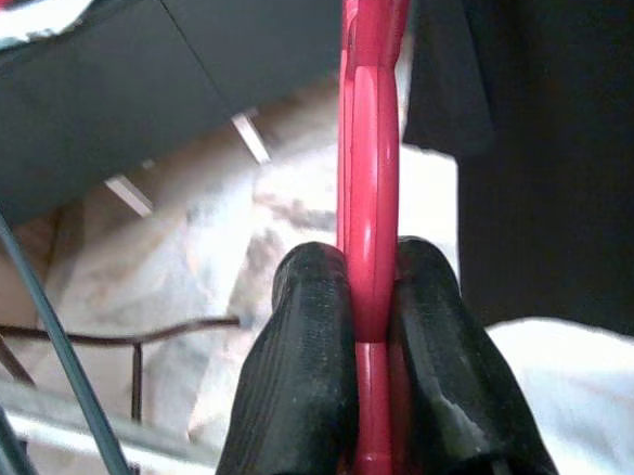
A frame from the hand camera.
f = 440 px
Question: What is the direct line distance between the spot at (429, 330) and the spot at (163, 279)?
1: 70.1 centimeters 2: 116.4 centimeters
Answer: 2: 116.4 centimeters

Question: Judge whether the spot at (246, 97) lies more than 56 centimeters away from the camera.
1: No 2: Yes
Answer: 2: Yes

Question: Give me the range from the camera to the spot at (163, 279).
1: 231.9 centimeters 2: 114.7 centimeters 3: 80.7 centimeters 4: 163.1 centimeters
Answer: 2: 114.7 centimeters

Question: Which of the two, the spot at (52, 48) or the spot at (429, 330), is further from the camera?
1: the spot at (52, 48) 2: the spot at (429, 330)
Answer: 1: the spot at (52, 48)

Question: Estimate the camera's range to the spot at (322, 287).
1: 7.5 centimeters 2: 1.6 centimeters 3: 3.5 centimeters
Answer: 1: 7.5 centimeters

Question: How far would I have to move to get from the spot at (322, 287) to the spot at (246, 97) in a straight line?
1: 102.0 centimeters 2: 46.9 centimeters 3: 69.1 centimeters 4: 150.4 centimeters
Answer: 1: 102.0 centimeters

